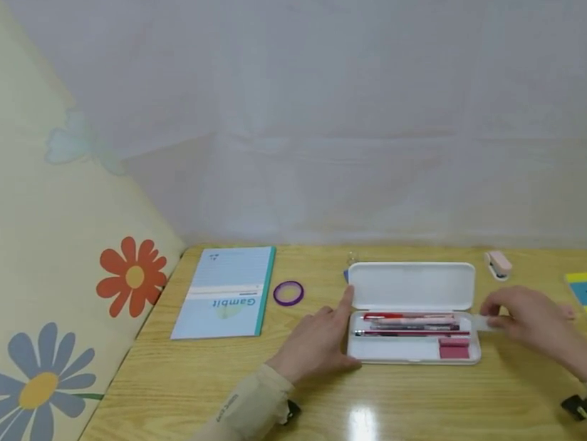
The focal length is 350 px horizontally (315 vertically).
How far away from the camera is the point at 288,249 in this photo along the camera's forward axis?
72.0 centimetres

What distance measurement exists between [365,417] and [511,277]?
367 mm

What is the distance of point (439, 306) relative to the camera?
1.767 feet

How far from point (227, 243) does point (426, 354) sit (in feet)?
1.437

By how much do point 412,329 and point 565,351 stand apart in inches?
8.75

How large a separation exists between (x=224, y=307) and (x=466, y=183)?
471 mm

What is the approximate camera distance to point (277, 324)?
23.26 inches

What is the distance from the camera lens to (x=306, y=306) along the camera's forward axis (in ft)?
1.988

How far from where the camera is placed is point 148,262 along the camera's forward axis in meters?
0.664

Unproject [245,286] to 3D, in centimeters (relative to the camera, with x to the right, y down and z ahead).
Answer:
(-8.4, 13.2, 65.5)

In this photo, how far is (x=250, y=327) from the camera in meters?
0.589

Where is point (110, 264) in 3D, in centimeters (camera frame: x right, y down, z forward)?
(-27.2, 7.6, 59.1)

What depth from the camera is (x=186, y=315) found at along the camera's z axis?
0.631 meters

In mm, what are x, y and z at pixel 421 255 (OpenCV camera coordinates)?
(256, 78, 665)

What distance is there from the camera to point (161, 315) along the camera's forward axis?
64.7 cm

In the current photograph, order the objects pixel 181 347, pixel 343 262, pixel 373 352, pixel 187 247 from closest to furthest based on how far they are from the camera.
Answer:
1. pixel 373 352
2. pixel 181 347
3. pixel 343 262
4. pixel 187 247

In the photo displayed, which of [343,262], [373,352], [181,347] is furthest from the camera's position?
[343,262]

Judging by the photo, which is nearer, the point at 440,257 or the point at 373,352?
the point at 373,352

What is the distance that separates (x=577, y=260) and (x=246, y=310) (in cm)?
61.1

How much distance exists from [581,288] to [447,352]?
0.918ft

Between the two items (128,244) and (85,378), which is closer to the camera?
(85,378)

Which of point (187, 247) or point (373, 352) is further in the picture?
point (187, 247)

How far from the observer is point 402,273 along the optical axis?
0.535 m
